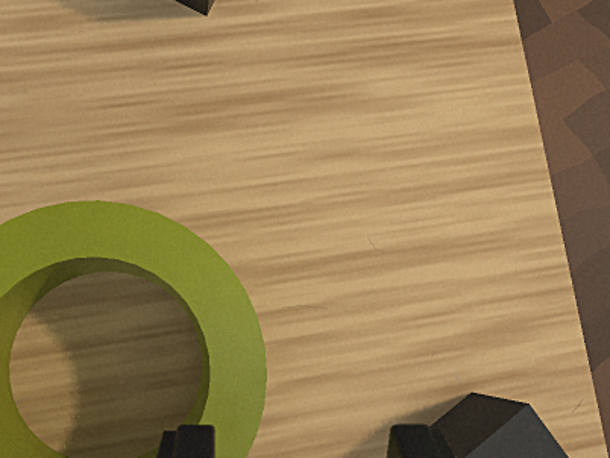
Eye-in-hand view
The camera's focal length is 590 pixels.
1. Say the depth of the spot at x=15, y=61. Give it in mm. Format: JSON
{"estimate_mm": 238}
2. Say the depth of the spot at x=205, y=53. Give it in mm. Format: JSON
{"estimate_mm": 257}
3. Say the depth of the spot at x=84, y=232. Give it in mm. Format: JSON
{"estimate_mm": 186}
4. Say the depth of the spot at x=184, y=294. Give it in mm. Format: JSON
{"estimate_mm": 190}
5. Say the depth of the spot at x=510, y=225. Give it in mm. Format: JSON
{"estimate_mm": 275}
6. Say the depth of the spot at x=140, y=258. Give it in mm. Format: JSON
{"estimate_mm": 189}
